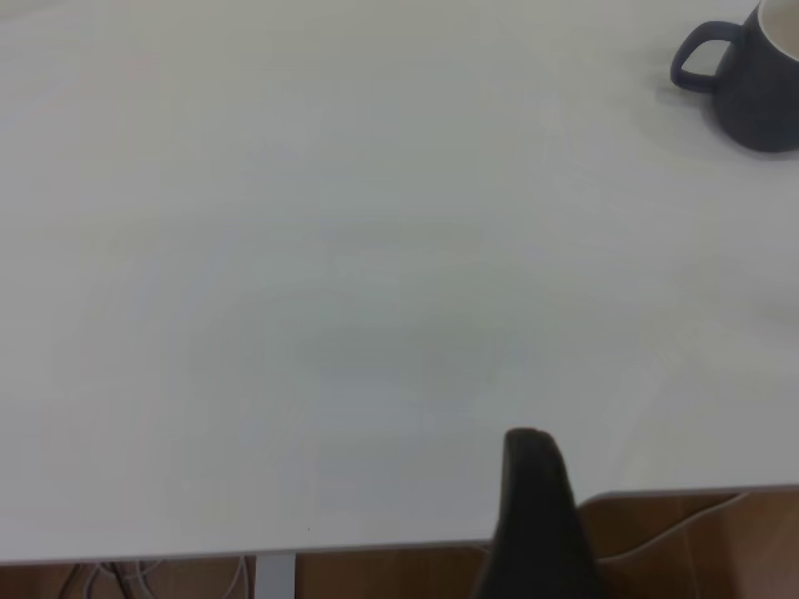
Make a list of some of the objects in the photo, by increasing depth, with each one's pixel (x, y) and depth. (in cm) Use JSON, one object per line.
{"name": "dark gray mug", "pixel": [754, 90], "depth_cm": 51.0}
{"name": "white cable", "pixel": [242, 567], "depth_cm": 117.0}

